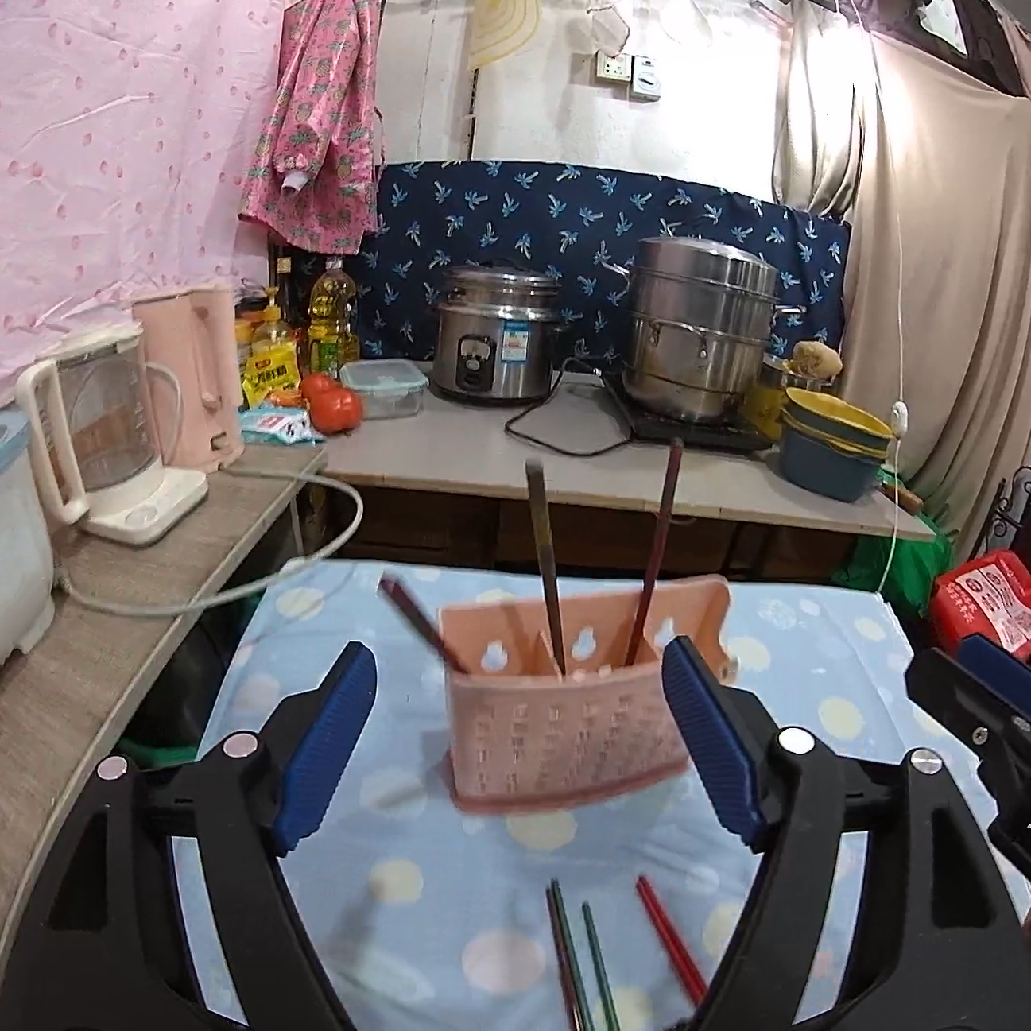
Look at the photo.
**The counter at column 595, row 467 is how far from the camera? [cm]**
73.3 centimeters

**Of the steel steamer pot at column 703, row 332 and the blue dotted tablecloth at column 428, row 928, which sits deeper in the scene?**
The steel steamer pot

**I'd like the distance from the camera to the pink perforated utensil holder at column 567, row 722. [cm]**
24.7 centimeters

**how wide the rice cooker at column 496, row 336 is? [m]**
0.226 meters

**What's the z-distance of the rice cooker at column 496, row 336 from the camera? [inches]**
33.2 inches

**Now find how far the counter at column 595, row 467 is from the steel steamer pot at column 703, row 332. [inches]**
11.8 inches

